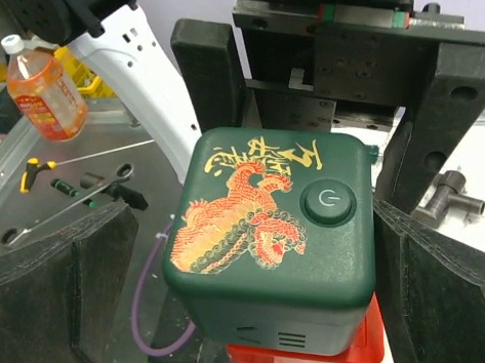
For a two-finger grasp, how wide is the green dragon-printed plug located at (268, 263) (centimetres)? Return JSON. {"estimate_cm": 5.4}
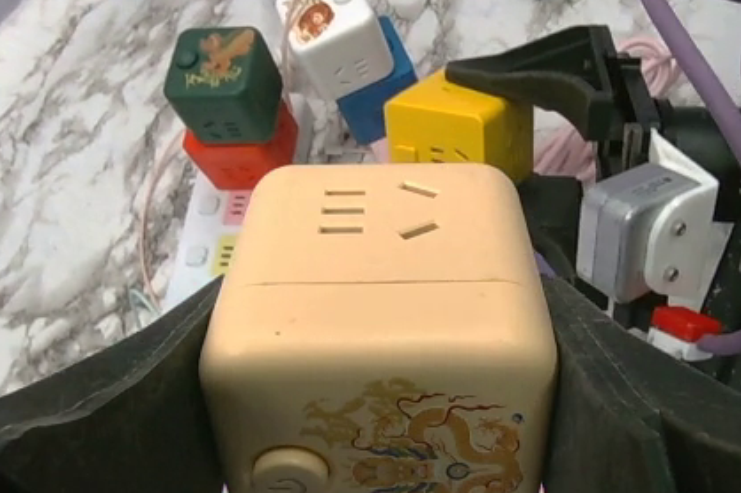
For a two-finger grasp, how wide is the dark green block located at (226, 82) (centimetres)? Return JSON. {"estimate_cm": 7.3}
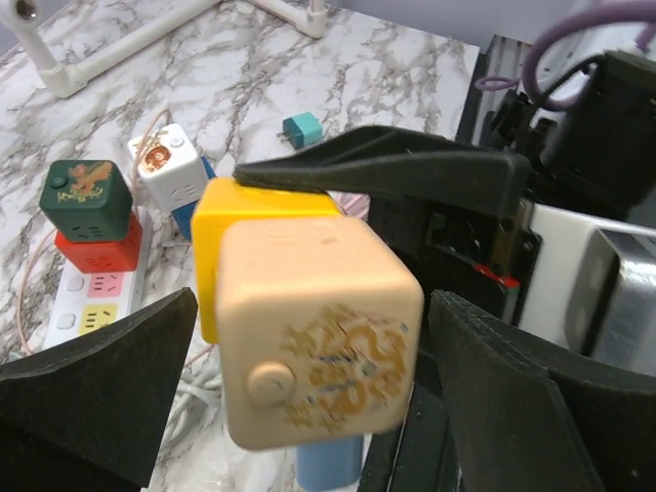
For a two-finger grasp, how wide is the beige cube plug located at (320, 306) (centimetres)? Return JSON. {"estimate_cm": 5.3}
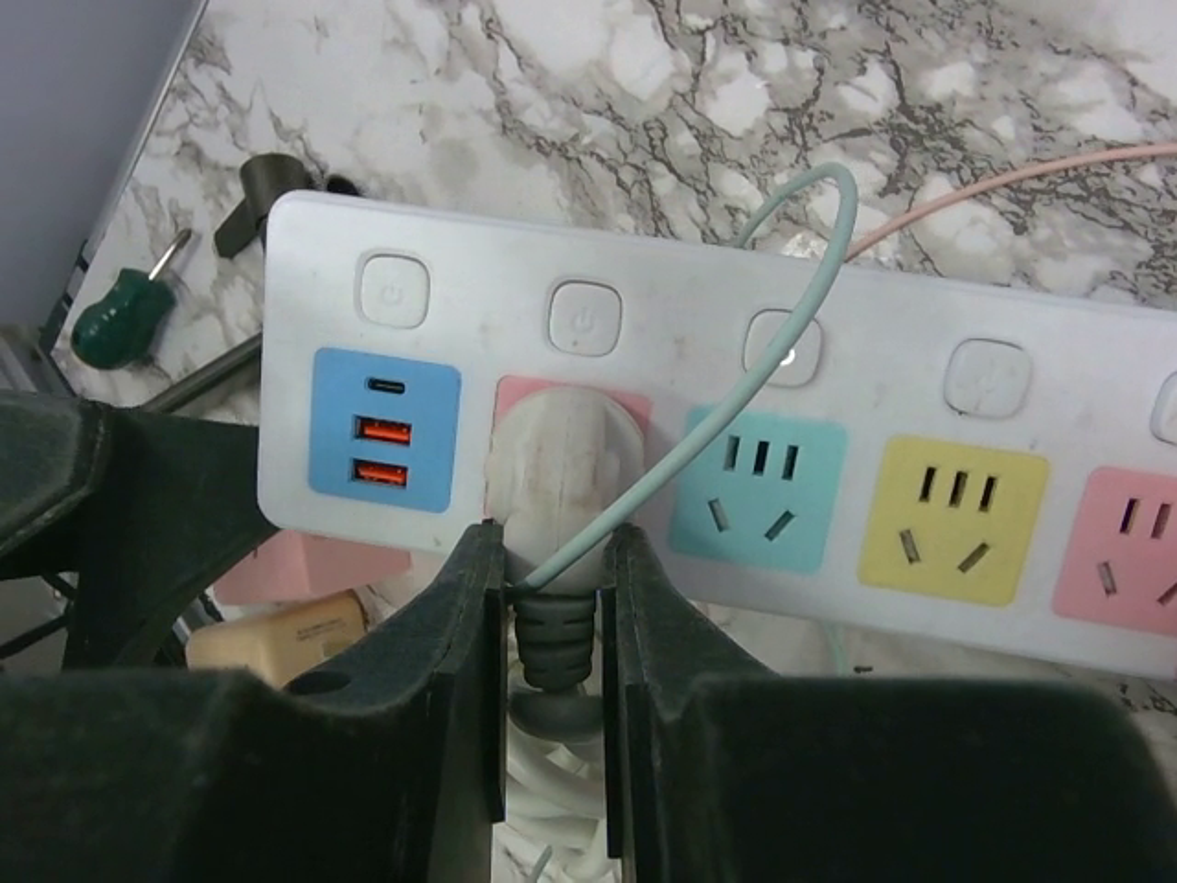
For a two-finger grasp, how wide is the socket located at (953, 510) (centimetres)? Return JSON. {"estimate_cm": 3.4}
